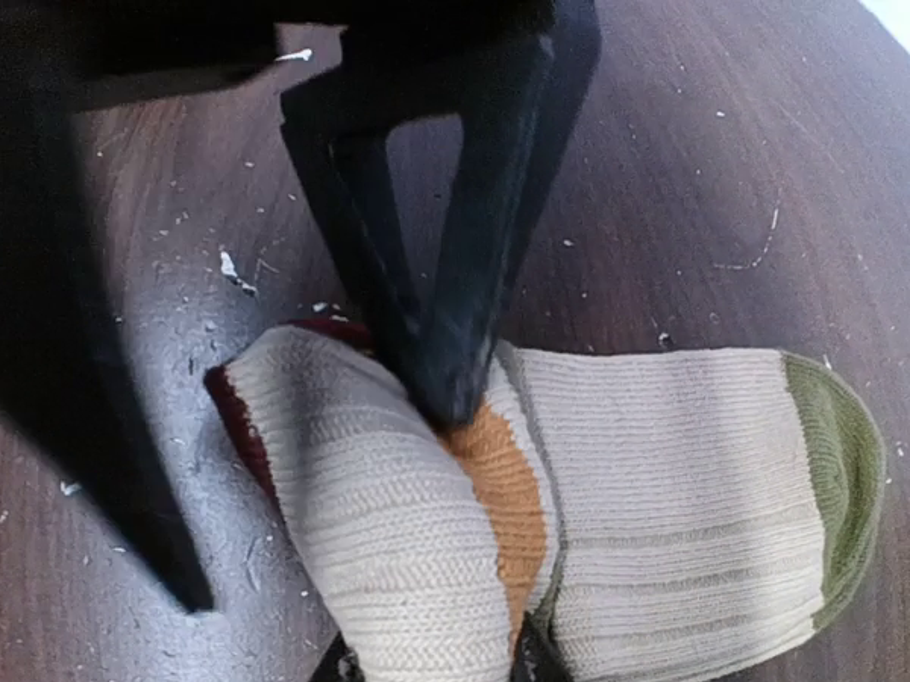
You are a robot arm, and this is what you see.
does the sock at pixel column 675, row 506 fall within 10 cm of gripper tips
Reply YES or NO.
YES
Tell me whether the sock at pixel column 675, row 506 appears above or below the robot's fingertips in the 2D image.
above
